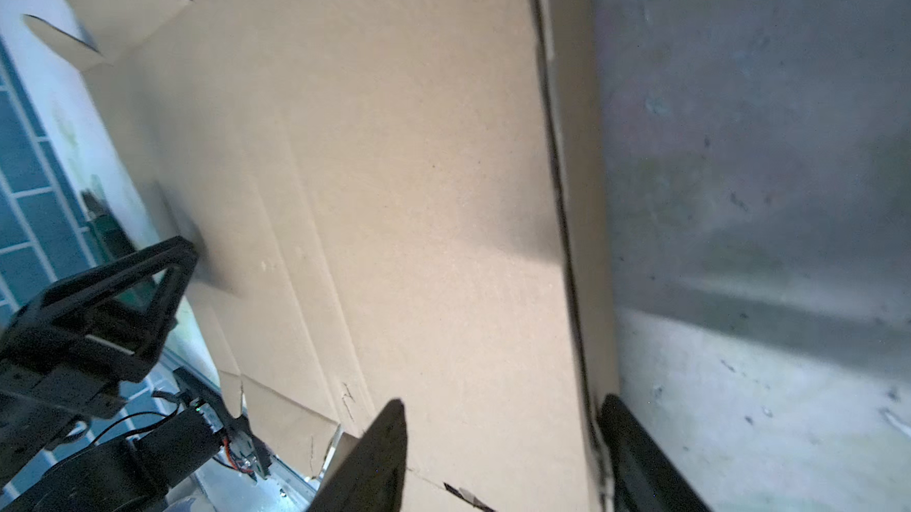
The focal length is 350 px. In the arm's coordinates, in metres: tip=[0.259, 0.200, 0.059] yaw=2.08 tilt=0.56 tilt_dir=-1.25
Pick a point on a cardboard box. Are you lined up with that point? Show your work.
Cardboard box: at (346, 92)
Spot straight below the gripper: (551, 330)
Offset right in the picture ≈ -0.088 m
Offset up in the picture ≈ 0.074 m
Picture right, in the arm's axes = (cos(yaw), sin(yaw)) = (cos(2.08), sin(2.08)) = (-0.487, 0.873)
Picture up, in the arm's axes = (-sin(yaw), cos(yaw)) = (-0.873, -0.487)
Move = offset right · picture right + offset up · picture up = -0.088 · (-0.487, 0.873) + 0.074 · (-0.873, -0.487) = (-0.022, -0.113) m
Goal = tip + move = (0.259, 0.200) + (-0.022, -0.113) = (0.237, 0.087) m
Distance to move = √((-0.022)² + (-0.113)²) = 0.115 m
Lined up (within 0.02 m)? 0.115 ≥ 0.02, so no
